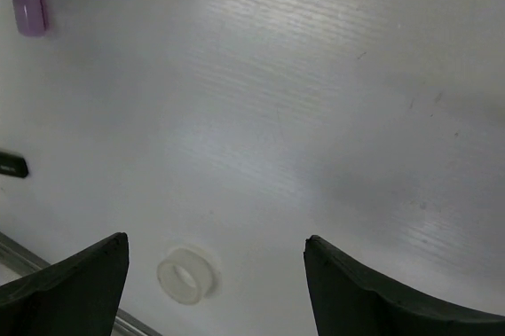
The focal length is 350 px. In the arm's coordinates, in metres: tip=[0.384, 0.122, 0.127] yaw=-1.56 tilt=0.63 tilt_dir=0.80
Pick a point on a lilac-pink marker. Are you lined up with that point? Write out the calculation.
Lilac-pink marker: pixel (35, 17)
Where the gripper would land, going straight down: (296, 162)
Error right in the image ~ -0.214 m
Error up in the image ~ 0.093 m
Image right, in the arm's axes = (cos(yaw), sin(yaw)) = (cos(-1.56), sin(-1.56)) = (0.011, -1.000)
Image up, in the arm's axes = (-sin(yaw), cos(yaw)) = (1.000, 0.011)
Move = error right * image right + error up * image up = -0.214 * (0.011, -1.000) + 0.093 * (1.000, 0.011) = (0.091, 0.215) m
Goal = tip + move = (0.384, 0.122) + (0.091, 0.215) = (0.475, 0.337) m
Length of the move = sqrt(0.091**2 + 0.215**2) = 0.233 m
Lined up (within 0.02 m)? 0.233 >= 0.02, so no
